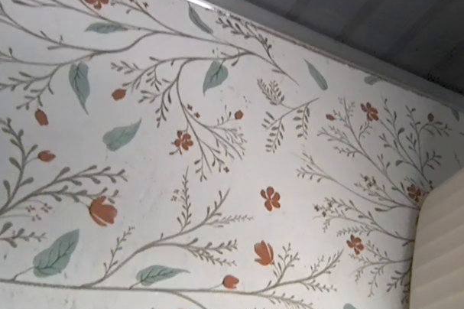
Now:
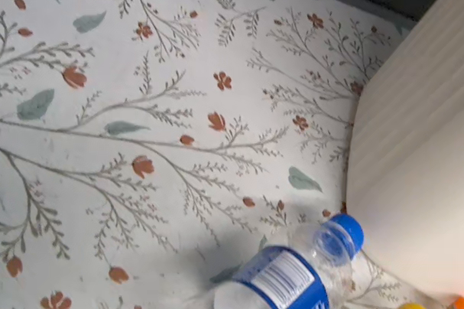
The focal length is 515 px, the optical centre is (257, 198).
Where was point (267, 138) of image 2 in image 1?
[320, 268]
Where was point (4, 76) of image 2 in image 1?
[19, 218]
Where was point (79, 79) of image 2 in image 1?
[108, 214]
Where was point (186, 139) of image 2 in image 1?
[230, 281]
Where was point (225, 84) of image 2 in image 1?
[274, 202]
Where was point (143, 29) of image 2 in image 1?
[182, 139]
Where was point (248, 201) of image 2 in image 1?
out of view
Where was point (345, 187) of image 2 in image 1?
out of view
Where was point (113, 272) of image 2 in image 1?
out of view
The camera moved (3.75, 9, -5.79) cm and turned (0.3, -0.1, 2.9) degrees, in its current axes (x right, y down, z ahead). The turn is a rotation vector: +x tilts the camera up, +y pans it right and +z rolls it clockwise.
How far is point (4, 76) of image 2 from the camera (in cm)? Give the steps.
Same point in image 1: (19, 218)
Lens distortion: small, but non-square pixels can throw off triangulation
Estimated depth ≈ 32.7 cm
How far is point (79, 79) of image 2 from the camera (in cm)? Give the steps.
Same point in image 1: (108, 214)
Lens distortion: small, but non-square pixels can throw off triangulation
Estimated depth ≈ 35.2 cm
